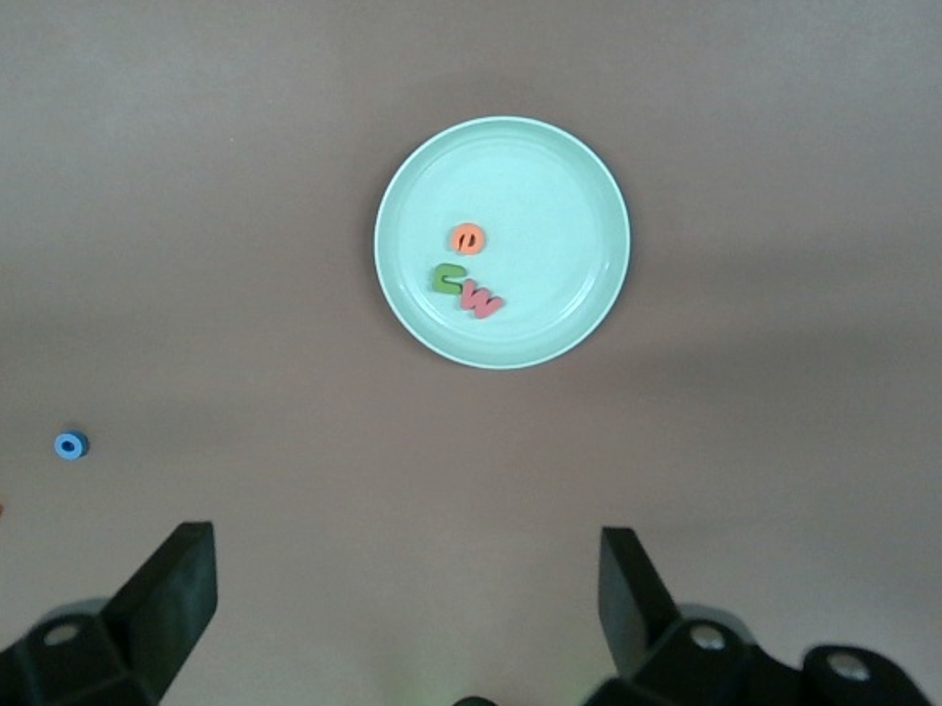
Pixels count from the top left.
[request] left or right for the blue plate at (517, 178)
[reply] Right
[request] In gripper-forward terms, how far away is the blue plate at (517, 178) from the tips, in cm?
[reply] About 36.7cm
